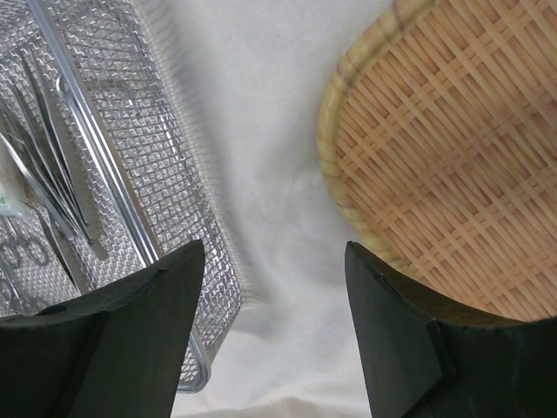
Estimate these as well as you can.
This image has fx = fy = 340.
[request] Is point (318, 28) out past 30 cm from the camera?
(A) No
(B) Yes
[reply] (A) No
